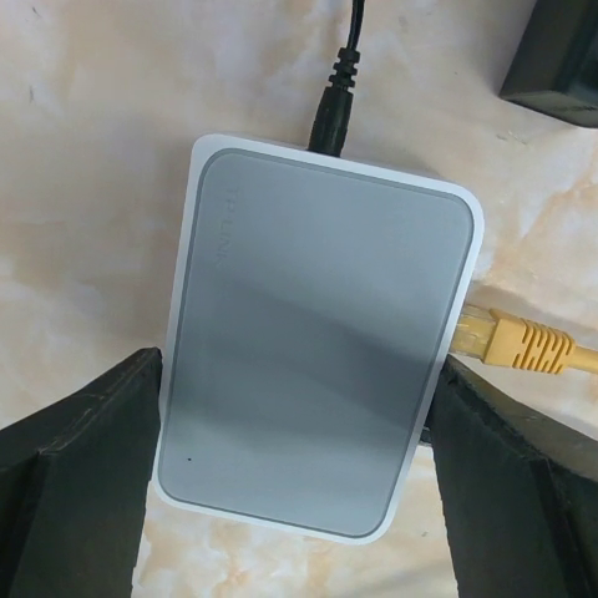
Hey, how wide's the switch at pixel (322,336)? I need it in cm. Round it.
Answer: Around 7 centimeters across.
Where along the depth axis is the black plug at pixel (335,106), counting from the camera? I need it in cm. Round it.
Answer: Estimated at 13 centimeters.
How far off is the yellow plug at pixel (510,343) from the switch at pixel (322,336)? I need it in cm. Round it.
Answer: Roughly 5 centimeters in a straight line.
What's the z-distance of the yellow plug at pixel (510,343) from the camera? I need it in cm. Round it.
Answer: The yellow plug at pixel (510,343) sits about 14 centimeters away.
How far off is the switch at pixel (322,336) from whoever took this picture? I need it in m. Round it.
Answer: Maybe 0.13 meters.
